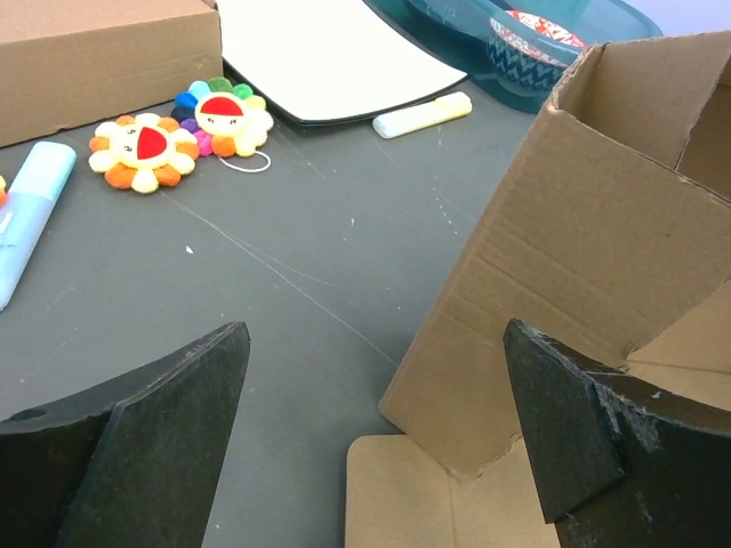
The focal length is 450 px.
Operator: Viewed from the camera, which direction does the yellow marker seen at (455, 105) move if it trades places with the flower toy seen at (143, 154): left or right?
(A) right
(B) left
Robot: (B)
Operator: If this photo is mirrored horizontally, which side of the yellow marker seen at (455, 105) will the blue marker seen at (39, 183) be on, left or right?
(A) left
(B) right
Robot: (B)
Operator: Which image direction, left or right, takes a centred tool toward the blue marker seen at (39, 183)?
(A) right
(B) left
Robot: (B)
Operator: Would nudging the flower toy a little to the left in the camera's view make the gap between the flower toy and the gripper smaller or larger?
(A) smaller
(B) larger
Robot: (B)
Operator: Which side should I shove the box seen at (600, 242) from, left or right, so it slides out of the frame across the closer side edge?
(A) left
(B) right
Robot: (A)
